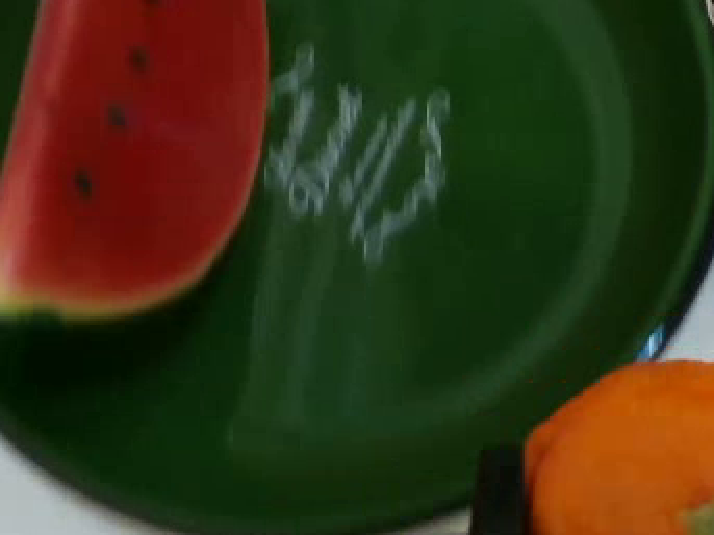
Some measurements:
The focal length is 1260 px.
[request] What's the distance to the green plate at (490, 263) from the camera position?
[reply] 33.6 cm
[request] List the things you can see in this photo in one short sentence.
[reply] A watermelon slice, a green plate, a rounded orange object and a dark object at the bottom edge are in view, on a whitish surface.
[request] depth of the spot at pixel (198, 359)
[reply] 34.5 cm
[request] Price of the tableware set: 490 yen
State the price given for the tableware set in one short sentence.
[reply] The tableware set is priced at 490 yen.
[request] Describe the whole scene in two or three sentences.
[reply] A shiny green plate with a dark rim sits on a whitish surface, with a red watermelon slice at its left side. A rounded orange object with a small greenish patch is at the lower right, next to something dark at the bottom edge. The picture is somewhat blurry, and there are whitish marks or reflections on the plate.
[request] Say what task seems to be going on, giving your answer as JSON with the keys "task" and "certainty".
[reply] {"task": "possibly moving a rounded orange object to or from a green plate", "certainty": "low"}
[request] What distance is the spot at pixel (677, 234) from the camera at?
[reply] 30.3 cm
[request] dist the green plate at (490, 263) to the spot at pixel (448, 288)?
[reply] 1.3 cm
